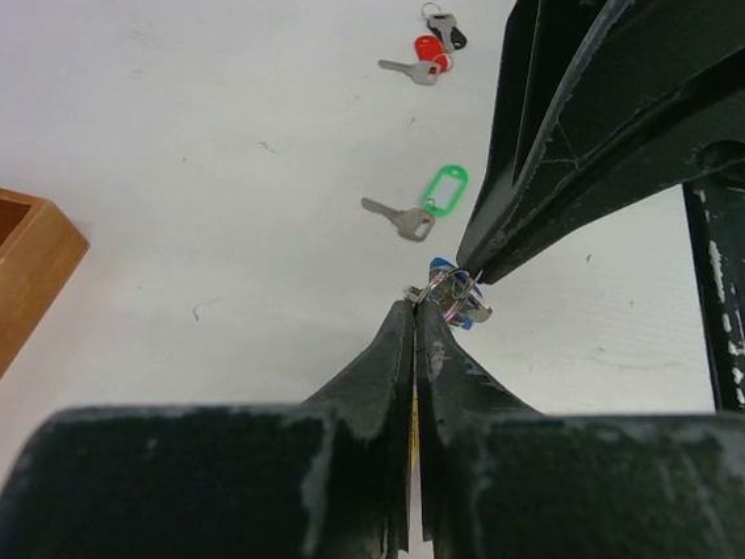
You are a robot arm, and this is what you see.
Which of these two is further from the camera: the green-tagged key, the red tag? the red tag
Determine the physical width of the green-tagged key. approximately 2.3 centimetres
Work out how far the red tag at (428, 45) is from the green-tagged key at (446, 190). approximately 15.4 centimetres
